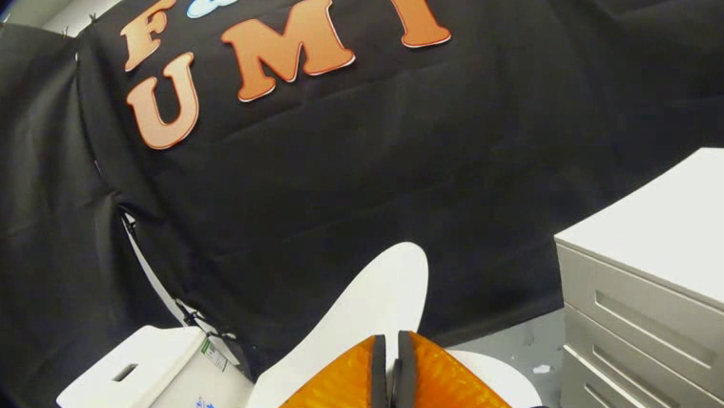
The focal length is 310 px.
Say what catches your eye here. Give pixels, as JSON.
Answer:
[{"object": "white toilet lid", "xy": [367, 309]}, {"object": "white tank", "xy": [138, 380]}, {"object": "white drawer cabinet", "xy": [677, 304]}]

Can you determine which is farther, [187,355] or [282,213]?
[282,213]

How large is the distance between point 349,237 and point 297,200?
0.230m

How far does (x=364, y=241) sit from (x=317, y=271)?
0.227 m

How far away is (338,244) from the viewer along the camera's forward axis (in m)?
1.059

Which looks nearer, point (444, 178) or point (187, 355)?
point (187, 355)

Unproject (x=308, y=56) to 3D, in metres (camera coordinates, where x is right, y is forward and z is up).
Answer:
(-0.185, 0.886, 0.547)

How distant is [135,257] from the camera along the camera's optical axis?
3.923 ft

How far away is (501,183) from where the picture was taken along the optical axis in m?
0.980

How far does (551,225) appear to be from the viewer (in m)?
1.012

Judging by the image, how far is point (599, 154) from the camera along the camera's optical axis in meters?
0.925

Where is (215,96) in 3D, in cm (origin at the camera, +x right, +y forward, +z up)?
(-52.6, 93.1, 42.6)

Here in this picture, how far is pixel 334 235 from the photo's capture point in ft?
3.449

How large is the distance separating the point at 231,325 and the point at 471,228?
116.2 cm

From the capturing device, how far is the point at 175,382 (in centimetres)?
39.9

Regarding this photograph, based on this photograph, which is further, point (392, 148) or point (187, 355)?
point (392, 148)

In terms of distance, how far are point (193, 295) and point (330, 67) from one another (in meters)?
1.255

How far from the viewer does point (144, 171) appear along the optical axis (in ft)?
3.408
